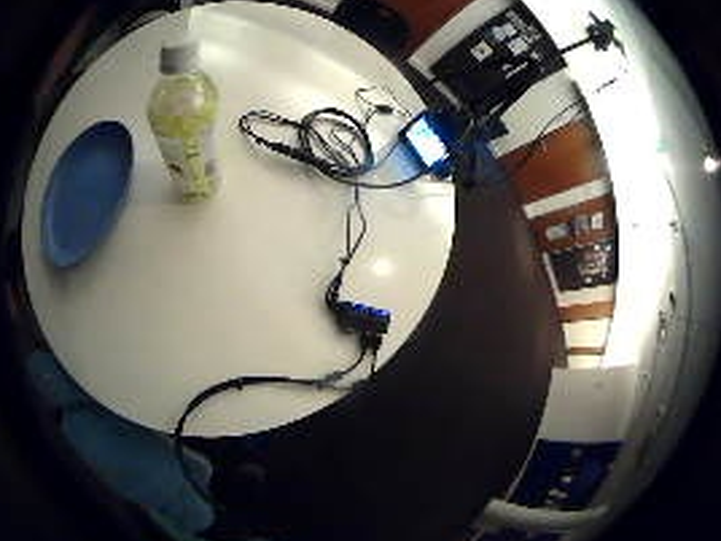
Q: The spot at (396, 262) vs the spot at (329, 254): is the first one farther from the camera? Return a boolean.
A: true
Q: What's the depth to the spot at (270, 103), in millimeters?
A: 289
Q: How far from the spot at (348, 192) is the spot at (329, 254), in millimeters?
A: 128
